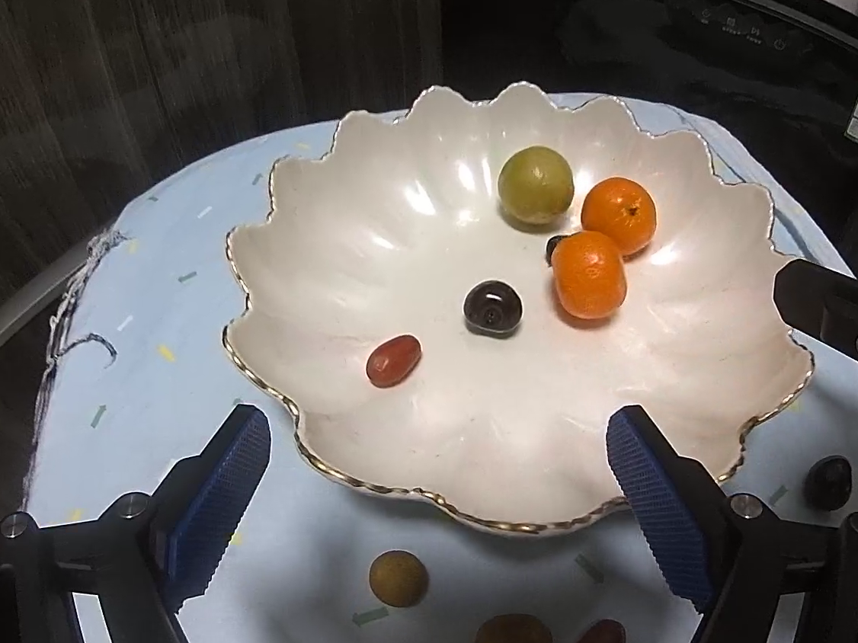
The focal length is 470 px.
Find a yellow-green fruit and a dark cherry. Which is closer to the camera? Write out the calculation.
Yellow-green fruit: at (534, 182), depth: about 26.8 cm
Dark cherry: at (491, 305), depth: about 22.7 cm
Comparison: 22.7 < 26.8
Closer: dark cherry
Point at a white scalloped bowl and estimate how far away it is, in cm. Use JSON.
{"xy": [373, 244], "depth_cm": 28.3}
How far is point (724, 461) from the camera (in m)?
0.124
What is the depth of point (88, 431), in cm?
20.2
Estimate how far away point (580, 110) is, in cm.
29.5
